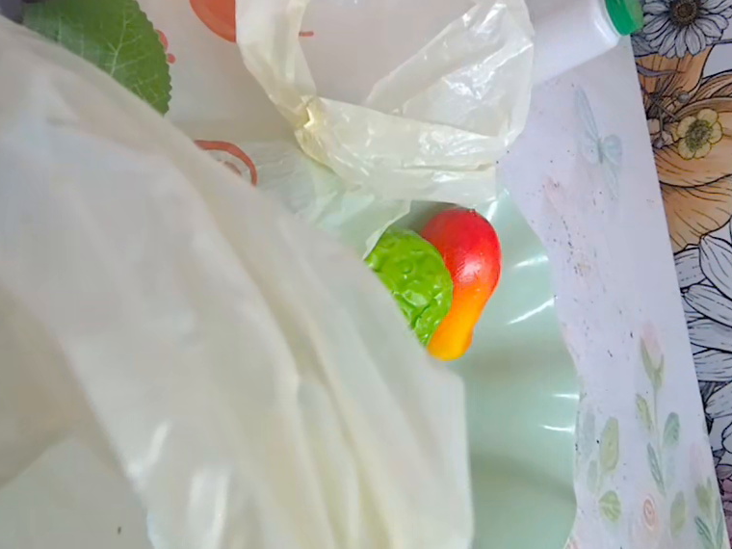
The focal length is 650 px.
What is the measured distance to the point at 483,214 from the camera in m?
0.361

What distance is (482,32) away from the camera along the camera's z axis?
0.840 feet

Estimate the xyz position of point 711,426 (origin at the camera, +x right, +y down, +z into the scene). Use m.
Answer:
(0.426, 0.172, 0.789)

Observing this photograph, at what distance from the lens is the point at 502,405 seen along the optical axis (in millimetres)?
379

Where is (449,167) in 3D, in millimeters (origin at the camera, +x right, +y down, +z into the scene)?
(35, -43, 270)

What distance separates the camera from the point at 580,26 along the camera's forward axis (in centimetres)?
50.0

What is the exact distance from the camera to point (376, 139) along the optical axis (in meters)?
0.253

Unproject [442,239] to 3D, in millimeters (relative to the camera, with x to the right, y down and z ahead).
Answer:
(40, -18, 337)

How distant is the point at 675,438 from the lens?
65.0 centimetres

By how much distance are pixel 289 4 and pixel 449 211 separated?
14.1 cm

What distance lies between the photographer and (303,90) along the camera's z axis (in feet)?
0.834

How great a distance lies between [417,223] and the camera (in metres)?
0.340

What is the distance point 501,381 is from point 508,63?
18.6 centimetres

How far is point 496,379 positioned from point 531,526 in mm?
79

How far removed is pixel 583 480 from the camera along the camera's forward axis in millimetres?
498

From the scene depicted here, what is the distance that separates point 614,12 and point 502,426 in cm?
31.6

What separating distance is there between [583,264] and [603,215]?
86mm
